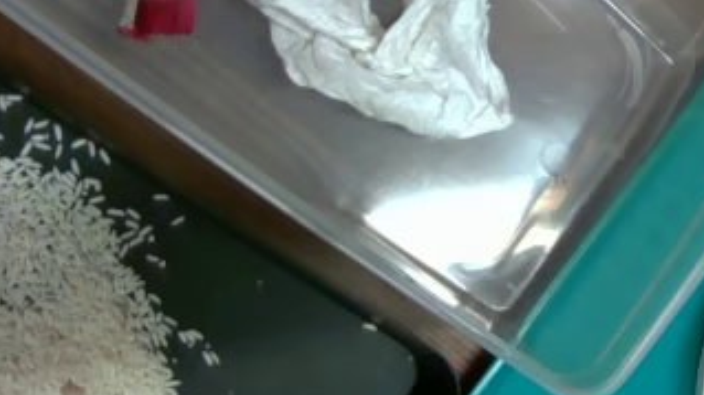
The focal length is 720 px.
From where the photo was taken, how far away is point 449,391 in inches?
13.31

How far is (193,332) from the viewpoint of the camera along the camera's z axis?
32.7cm

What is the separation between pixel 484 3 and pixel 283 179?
12.1 cm

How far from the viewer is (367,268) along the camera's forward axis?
336 mm

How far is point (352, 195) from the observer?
33.2 centimetres

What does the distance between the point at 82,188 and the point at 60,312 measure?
0.052 metres

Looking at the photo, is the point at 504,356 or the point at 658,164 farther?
the point at 658,164

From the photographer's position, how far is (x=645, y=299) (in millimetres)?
252

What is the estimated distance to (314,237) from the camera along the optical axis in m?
0.333

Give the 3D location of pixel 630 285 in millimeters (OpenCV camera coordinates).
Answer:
(110, 35, 271)

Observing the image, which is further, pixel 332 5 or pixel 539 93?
pixel 539 93

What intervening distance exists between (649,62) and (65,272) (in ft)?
0.932

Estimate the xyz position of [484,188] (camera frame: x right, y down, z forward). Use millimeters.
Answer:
(64, -4, 339)

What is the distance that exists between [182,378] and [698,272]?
0.725 feet

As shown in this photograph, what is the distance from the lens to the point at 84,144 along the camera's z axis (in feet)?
1.049

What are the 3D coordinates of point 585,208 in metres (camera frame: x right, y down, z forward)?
(0.115, 0.005, 0.340)

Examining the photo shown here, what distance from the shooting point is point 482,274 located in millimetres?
340

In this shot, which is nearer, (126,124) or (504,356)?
(504,356)

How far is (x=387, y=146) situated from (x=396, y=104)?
0.035 meters

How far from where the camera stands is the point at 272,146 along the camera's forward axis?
328 millimetres

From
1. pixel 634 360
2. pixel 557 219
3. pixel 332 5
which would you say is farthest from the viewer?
pixel 557 219

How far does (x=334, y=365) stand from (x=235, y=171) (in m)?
0.124

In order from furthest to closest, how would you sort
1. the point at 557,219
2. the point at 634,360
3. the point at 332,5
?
the point at 557,219 → the point at 332,5 → the point at 634,360
